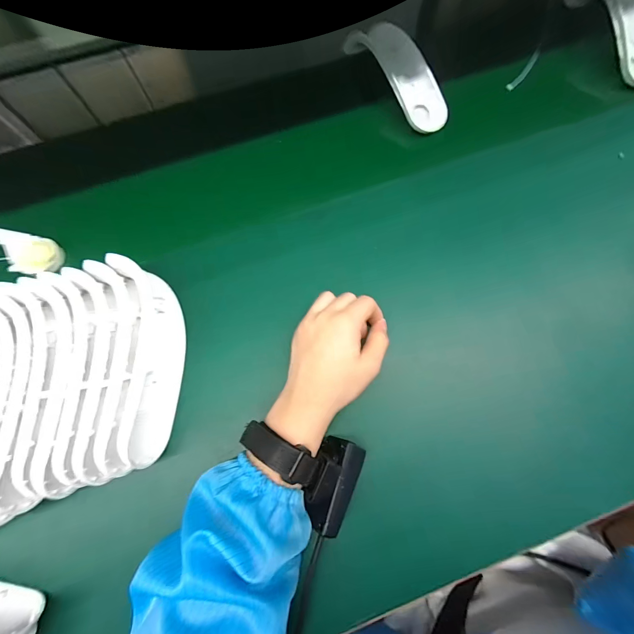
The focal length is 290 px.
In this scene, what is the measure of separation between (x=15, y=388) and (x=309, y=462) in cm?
25.8

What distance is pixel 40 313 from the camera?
0.898 feet

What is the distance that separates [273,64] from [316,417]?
94.0 centimetres

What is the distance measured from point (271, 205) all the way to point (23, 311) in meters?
0.346

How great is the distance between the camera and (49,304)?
0.902 feet

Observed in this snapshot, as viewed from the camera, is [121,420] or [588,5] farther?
[588,5]

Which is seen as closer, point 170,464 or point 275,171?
point 170,464

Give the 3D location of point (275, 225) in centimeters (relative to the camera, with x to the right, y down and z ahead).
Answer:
(-7.1, -15.6, 49.8)

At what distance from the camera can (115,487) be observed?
27.4 centimetres

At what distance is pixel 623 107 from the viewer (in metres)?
0.421

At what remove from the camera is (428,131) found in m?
0.399

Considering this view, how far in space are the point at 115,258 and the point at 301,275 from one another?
0.282m

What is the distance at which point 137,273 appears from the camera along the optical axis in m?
0.294

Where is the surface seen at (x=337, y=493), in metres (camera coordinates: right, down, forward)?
(0.016, 0.138, 0.229)

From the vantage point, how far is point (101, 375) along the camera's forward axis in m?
0.253

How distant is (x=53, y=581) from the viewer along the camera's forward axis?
250 millimetres

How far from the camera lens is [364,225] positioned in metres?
0.495

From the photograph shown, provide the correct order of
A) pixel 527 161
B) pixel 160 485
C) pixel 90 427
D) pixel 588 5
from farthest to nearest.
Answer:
pixel 588 5, pixel 527 161, pixel 160 485, pixel 90 427

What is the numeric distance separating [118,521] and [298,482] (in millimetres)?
184

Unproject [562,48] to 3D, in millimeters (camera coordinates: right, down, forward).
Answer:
(429, -468, 511)

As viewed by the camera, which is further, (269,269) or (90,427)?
(269,269)

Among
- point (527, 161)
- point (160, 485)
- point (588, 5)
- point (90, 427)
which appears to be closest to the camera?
point (90, 427)

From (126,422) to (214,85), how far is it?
93.0 centimetres
